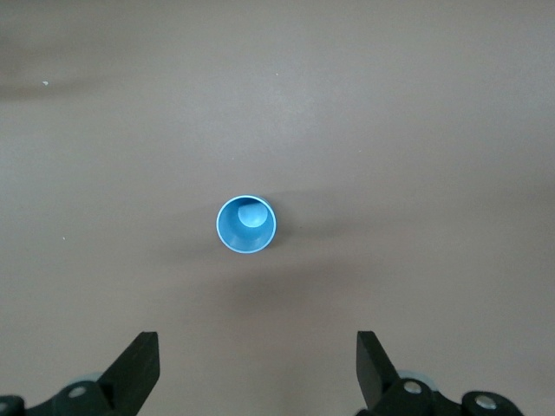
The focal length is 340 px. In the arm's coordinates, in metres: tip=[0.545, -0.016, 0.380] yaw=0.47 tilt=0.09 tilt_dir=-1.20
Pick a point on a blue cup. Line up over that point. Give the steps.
Blue cup: pixel (245, 221)
Going straight down, the gripper lands at: (274, 219)
Error right in the image ≈ -0.049 m
Error up in the image ≈ -0.020 m
Image right, in the arm's axes = (cos(yaw), sin(yaw)) = (cos(0.47), sin(0.47)) = (0.892, 0.453)
Image up, in the arm's axes = (-sin(yaw), cos(yaw)) = (-0.453, 0.892)
Move = error right * image right + error up * image up = -0.049 * (0.892, 0.453) + (-0.020) * (-0.453, 0.892) = (-0.035, -0.040) m
Goal = tip + move = (0.545, -0.016) + (-0.035, -0.040) = (0.510, -0.056) m
Distance to move = sqrt((-0.035)^2 + (-0.040)^2) = 0.053 m
Lined up before the move (within 0.02 m)? 0.053 >= 0.02, so no
